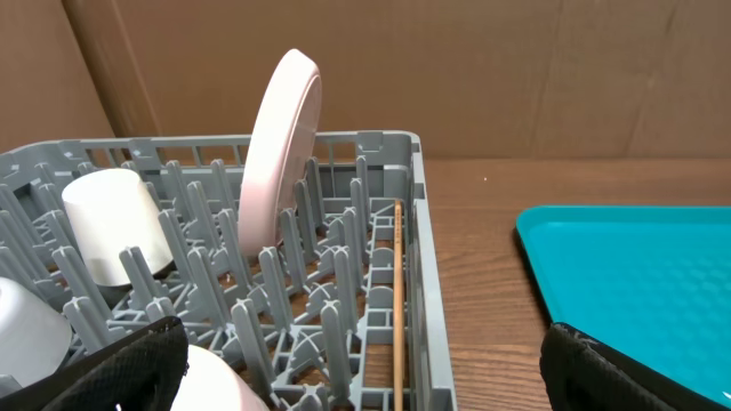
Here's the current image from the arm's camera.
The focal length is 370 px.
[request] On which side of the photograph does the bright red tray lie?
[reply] The tray is turquoise, on the right.
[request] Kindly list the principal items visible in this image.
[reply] The image shows a grey rack holding white cups, a pale pink dish and a thin wooden stick, with a turquoise tray beside it and black gripper fingers in the foreground.
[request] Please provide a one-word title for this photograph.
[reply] Tableware
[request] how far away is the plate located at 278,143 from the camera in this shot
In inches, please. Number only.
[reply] 10.0
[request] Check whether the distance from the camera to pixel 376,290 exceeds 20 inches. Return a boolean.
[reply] False
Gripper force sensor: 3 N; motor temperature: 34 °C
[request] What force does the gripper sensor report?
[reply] It reports 3 N.
